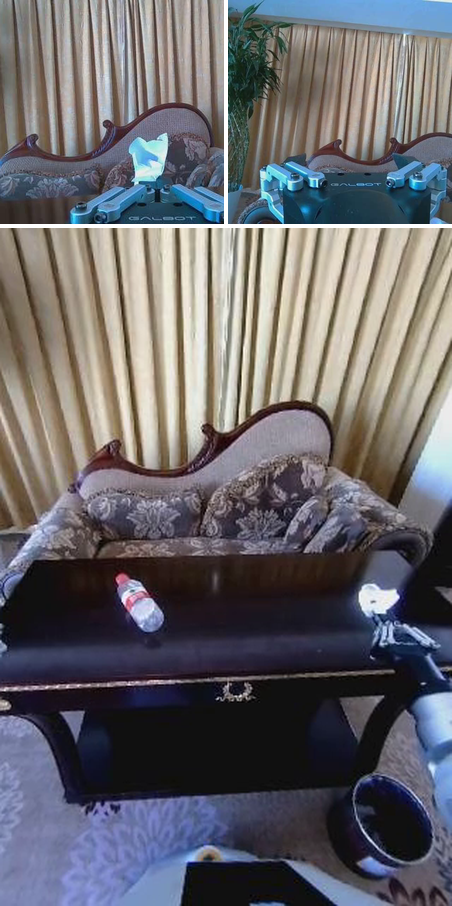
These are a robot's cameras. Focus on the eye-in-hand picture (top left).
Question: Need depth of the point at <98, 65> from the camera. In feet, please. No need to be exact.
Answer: 8 ft

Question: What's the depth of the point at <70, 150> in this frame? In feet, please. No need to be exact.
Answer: 8 ft

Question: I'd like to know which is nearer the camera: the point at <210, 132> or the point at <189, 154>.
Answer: the point at <189, 154>

